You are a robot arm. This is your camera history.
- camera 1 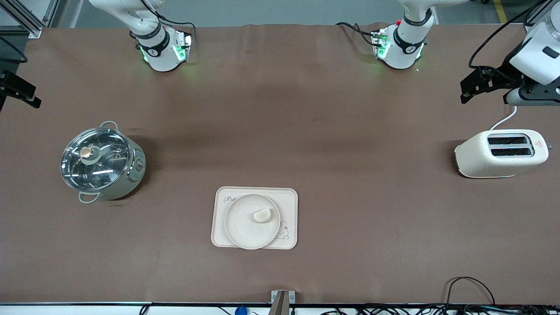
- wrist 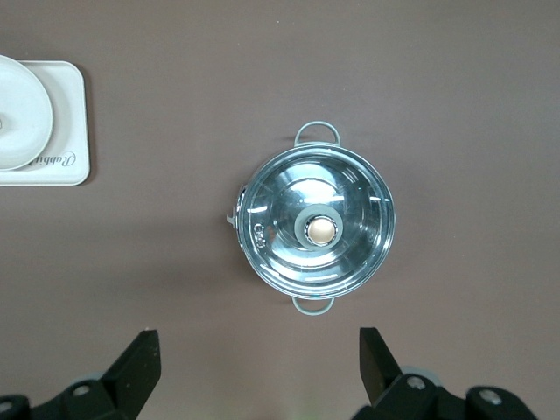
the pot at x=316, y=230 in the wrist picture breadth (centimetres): 24.3
